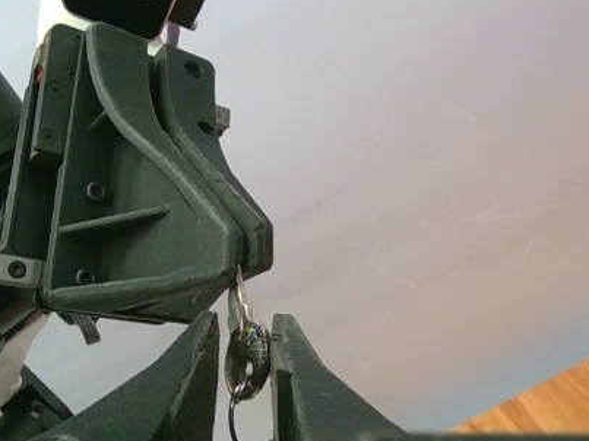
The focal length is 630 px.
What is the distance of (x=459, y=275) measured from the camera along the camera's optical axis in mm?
755

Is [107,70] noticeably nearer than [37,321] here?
Yes

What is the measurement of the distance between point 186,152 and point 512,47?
1.955 ft

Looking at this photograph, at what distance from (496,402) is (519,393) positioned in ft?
0.104

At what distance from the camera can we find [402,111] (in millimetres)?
699

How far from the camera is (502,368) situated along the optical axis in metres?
0.793

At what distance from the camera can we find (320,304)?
0.743m

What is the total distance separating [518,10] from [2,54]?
21.19 inches

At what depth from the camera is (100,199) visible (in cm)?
20.8

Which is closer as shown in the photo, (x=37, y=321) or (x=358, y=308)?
(x=37, y=321)

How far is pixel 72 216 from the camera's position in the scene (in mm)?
203

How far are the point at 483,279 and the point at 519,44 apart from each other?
0.270m

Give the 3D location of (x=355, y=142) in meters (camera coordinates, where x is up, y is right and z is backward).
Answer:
(0.085, 0.067, -0.701)

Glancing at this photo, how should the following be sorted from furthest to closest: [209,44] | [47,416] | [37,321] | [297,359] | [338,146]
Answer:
[338,146] > [209,44] > [47,416] > [37,321] > [297,359]

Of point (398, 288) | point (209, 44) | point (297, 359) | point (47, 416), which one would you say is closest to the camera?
point (297, 359)

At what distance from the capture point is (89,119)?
214mm

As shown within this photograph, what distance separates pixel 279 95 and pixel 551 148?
31.8 centimetres

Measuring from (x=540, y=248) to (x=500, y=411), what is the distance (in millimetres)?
199

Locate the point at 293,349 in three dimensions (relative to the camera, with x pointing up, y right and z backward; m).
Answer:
(-0.025, 0.000, -0.118)

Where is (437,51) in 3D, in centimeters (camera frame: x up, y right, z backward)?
(18.1, 15.3, -68.8)

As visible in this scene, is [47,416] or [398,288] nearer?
[47,416]

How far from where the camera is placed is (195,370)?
0.105 meters

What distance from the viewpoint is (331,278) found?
2.419 ft
